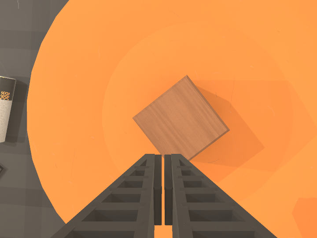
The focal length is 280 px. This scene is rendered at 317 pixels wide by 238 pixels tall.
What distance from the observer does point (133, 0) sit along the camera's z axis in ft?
0.670

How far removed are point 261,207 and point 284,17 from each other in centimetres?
13.8

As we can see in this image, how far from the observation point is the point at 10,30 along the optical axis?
0.730ft

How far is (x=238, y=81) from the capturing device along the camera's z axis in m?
0.210

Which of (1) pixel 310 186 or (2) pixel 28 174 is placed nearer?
(1) pixel 310 186

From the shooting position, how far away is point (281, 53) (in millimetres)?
205

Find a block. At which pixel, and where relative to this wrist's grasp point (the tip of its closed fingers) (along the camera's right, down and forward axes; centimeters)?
[181,121], offset (1.2, -1.6, 7.7)

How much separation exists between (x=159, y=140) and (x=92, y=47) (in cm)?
8.9

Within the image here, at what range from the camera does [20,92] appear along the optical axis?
225mm

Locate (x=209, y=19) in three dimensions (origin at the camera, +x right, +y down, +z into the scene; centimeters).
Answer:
(3.8, -7.3, 20.8)

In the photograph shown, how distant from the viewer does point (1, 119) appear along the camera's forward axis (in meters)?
0.215

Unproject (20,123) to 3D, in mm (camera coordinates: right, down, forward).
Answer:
(-110, 3, 226)

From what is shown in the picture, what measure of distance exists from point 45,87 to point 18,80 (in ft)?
0.108

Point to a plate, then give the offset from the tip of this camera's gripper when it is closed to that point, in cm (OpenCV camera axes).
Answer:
(147,57), offset (-0.9, -6.4, 11.9)

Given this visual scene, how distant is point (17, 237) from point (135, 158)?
12.0 cm

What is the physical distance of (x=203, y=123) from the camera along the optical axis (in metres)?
0.171

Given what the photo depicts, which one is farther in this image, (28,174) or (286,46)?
(28,174)

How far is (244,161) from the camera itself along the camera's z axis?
21.3 centimetres
